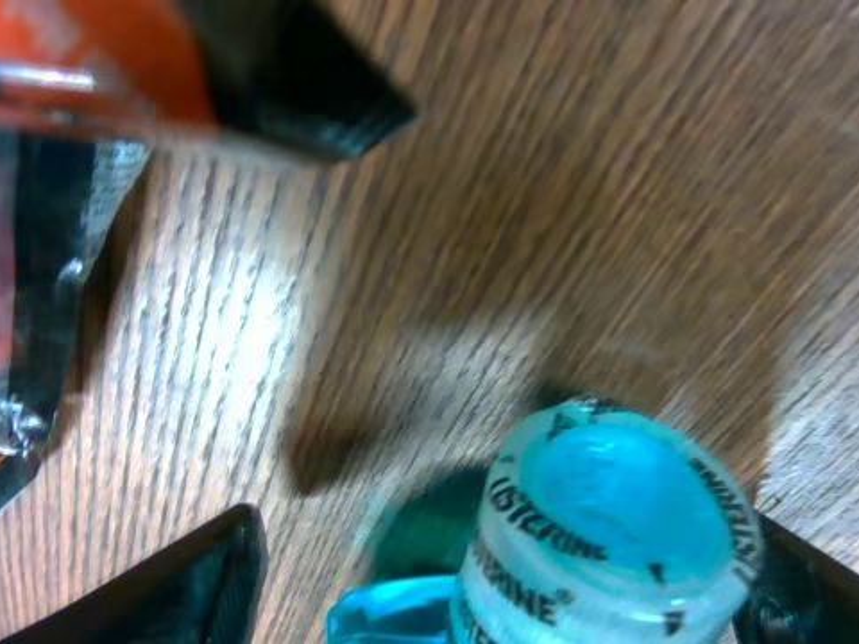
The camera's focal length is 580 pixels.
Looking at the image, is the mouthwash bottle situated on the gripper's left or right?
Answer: right
